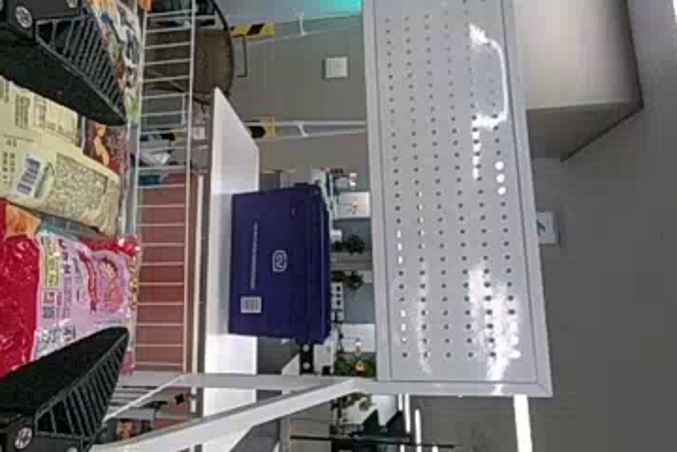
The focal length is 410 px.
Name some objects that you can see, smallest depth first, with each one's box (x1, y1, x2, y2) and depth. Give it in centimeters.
1. white perforated metal shelf: [365, 0, 551, 396], 48.2 cm
2. dark blue box: [229, 185, 331, 343], 136.0 cm
3. green potted plant: [333, 234, 367, 254], 872.1 cm
4. green potted plant: [333, 271, 365, 292], 879.3 cm

